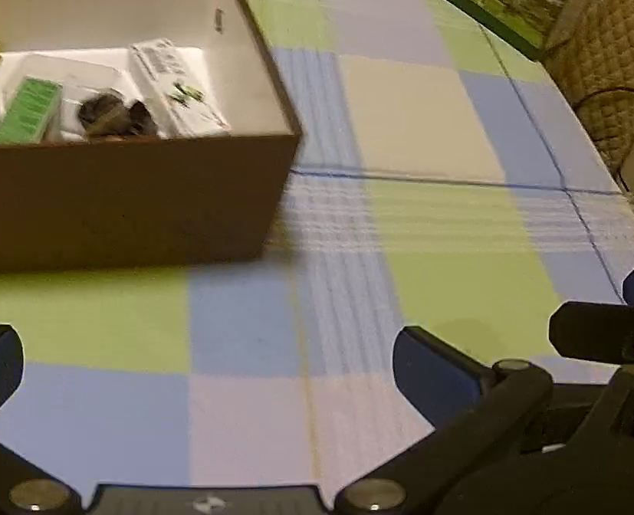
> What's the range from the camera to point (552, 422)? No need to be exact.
Somewhere near 9 centimetres.
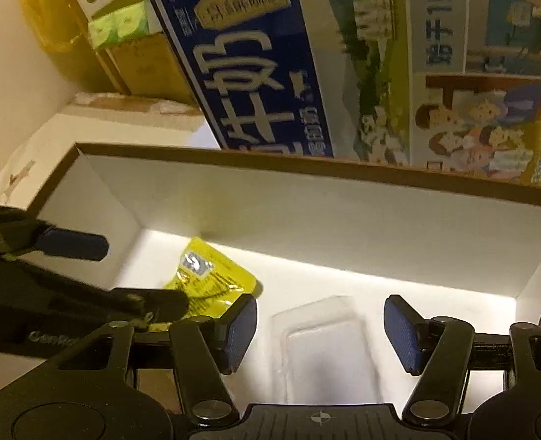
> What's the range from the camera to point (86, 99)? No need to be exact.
Somewhere near 133 centimetres.
